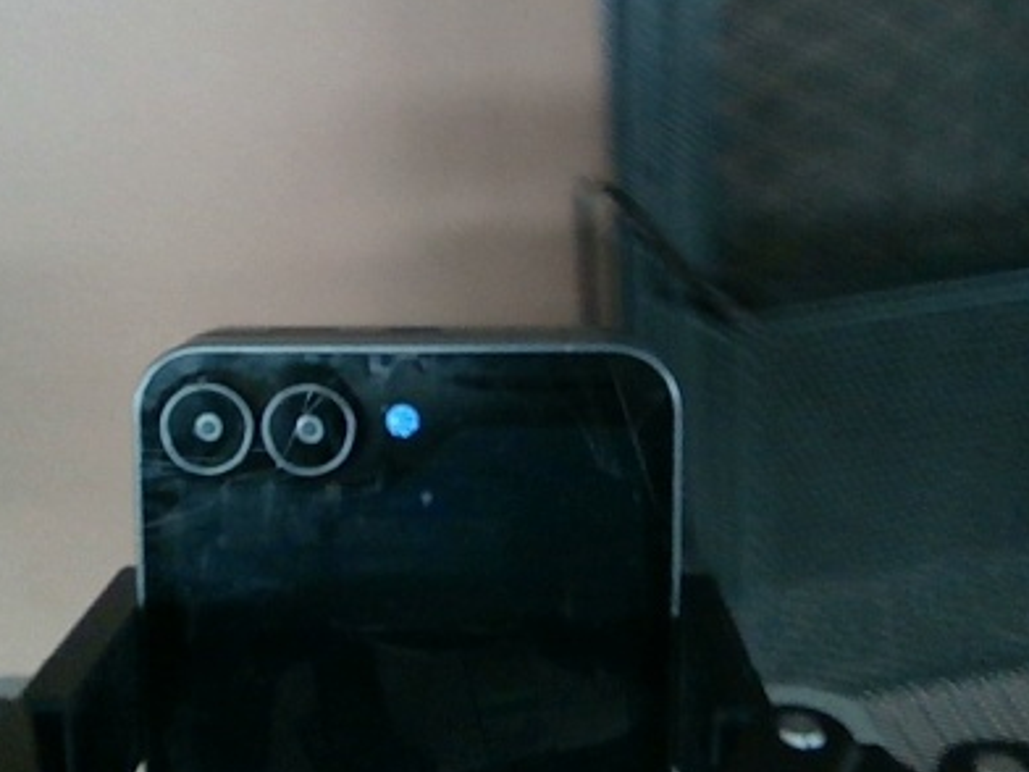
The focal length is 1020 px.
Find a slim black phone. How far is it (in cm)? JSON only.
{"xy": [413, 534], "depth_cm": 13.7}
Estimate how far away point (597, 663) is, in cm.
13.8
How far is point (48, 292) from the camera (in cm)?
36.4
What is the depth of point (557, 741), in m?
0.139
